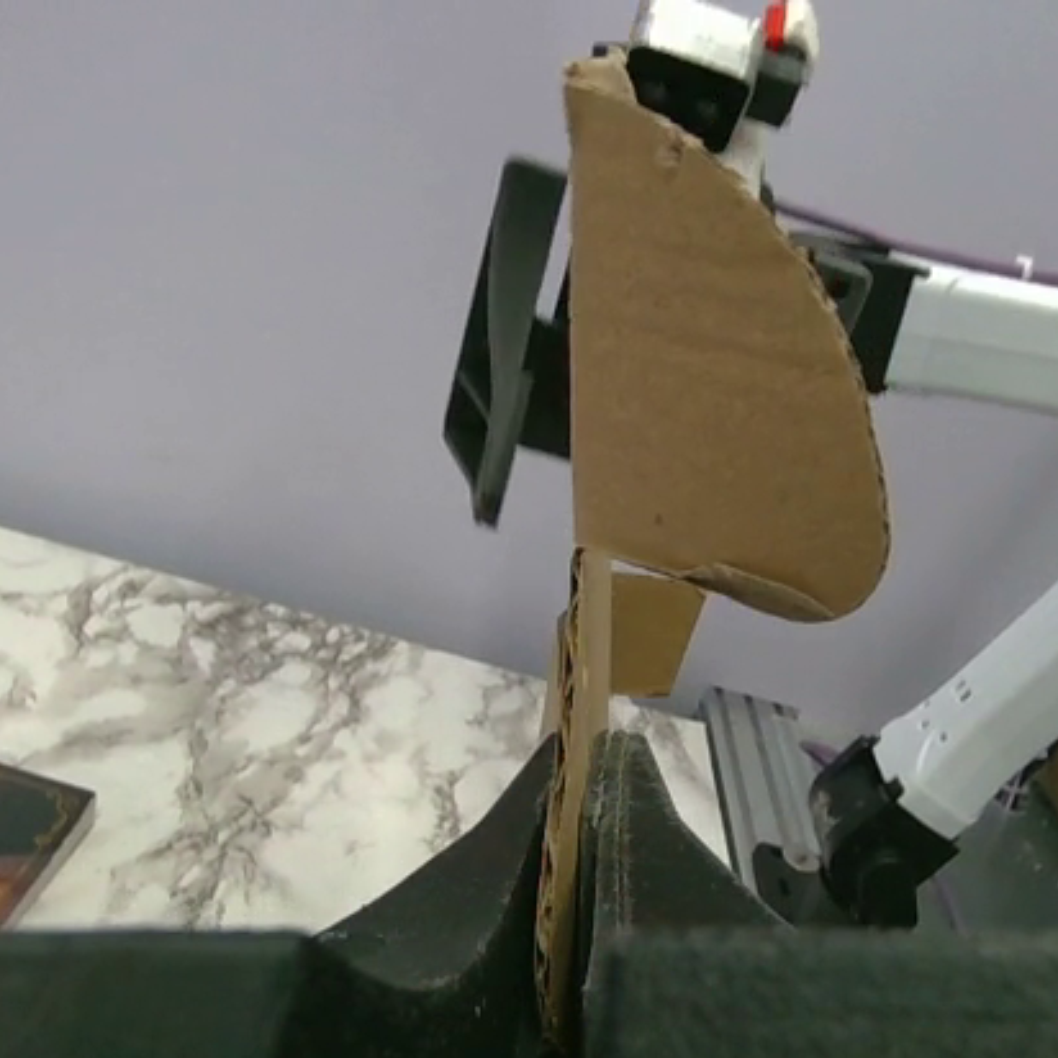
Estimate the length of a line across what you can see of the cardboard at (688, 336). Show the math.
Actual size ≈ 2.9 cm
Edges: (570, 339), (842, 333)
Size in the image = √((842 - 570)² + (339 - 333)²) = 272 px
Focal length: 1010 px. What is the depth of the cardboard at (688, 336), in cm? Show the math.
Distance = focal length × actual size / size in the image = 1010 × 2.9 / 272 = 10.8 cm
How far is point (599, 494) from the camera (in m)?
0.113
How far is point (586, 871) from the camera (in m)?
0.093
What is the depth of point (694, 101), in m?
0.334
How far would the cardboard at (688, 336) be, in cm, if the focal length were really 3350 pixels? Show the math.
Distance = focal length × actual size / size in the image = 3350 × 2.9 / 272 = 35.7 cm
